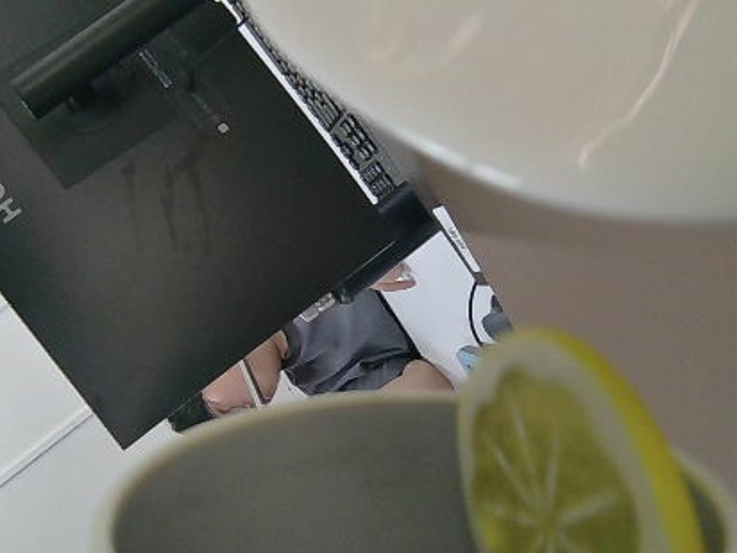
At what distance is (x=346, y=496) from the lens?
14.5 centimetres

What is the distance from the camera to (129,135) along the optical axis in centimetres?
73.8

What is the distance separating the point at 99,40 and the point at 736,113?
66.9 cm

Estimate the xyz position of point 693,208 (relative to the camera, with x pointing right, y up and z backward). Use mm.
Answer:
(27, 6, -72)

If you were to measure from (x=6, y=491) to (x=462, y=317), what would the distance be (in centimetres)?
180.5

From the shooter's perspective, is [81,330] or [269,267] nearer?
[81,330]

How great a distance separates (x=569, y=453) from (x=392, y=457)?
31 mm

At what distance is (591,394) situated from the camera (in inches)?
5.38

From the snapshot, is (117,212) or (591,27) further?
(117,212)

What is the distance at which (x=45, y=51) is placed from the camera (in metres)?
0.739

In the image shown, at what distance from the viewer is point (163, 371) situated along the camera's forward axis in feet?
2.326

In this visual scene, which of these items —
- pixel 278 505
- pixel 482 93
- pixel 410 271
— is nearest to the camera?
pixel 482 93

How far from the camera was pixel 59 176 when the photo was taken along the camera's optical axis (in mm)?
716

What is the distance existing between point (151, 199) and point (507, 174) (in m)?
0.690

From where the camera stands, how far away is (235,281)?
0.739m

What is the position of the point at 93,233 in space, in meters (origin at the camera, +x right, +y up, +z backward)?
(-0.239, 0.037, -0.713)

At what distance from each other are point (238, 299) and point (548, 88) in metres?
0.674

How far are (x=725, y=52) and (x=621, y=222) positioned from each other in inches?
18.38

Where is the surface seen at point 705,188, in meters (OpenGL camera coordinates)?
(0.028, 0.007, -0.071)

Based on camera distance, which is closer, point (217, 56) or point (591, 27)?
point (591, 27)

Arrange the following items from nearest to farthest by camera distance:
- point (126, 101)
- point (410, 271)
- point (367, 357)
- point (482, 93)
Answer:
point (482, 93) → point (126, 101) → point (410, 271) → point (367, 357)

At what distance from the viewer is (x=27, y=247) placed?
2.289 ft

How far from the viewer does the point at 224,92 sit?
2.521ft
